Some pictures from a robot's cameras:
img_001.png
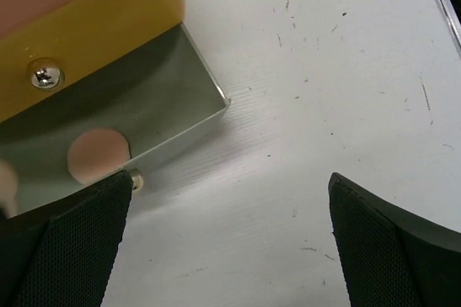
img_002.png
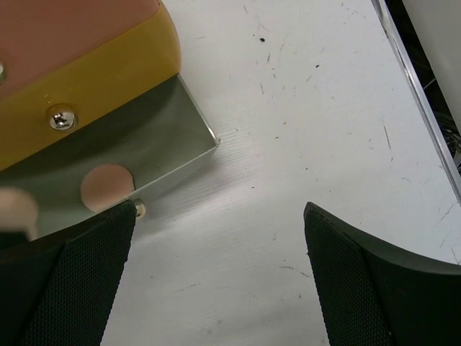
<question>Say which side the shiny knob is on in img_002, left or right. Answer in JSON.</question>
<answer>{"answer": "left"}</answer>
